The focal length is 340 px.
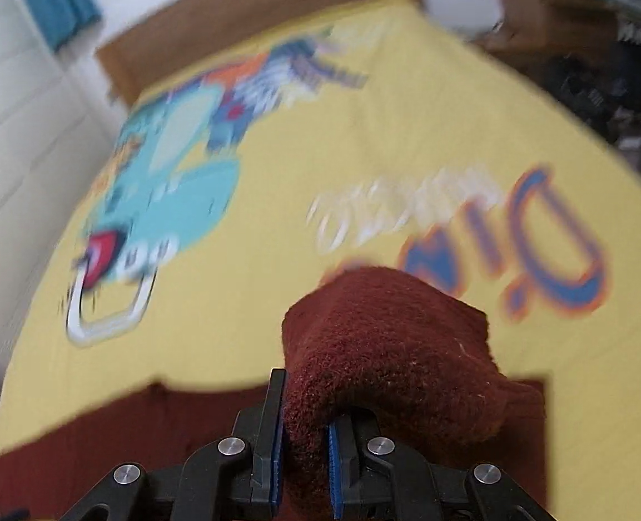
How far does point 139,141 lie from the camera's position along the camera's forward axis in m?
1.102

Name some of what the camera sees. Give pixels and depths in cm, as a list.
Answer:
- wooden headboard (261, 3): 120.2 cm

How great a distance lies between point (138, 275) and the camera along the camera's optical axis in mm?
563

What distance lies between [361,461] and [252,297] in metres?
0.380

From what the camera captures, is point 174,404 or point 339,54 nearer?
point 174,404

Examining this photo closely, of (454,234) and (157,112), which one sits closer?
(454,234)

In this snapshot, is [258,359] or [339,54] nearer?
[258,359]

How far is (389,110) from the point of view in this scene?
0.686 metres

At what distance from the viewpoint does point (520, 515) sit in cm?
4.6

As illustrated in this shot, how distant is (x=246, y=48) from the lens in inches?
49.88

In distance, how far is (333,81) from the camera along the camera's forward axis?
2.956 ft

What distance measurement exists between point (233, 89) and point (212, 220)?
0.735 metres

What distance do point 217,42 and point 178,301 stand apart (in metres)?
1.395

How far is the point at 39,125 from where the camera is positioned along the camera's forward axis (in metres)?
1.149

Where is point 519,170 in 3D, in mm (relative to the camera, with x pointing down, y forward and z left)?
(-144, 456, -307)

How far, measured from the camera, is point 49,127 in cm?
121.4

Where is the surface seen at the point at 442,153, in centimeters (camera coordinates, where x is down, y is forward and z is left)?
(-18.2, 53.4, -20.5)

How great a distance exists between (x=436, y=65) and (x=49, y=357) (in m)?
1.180
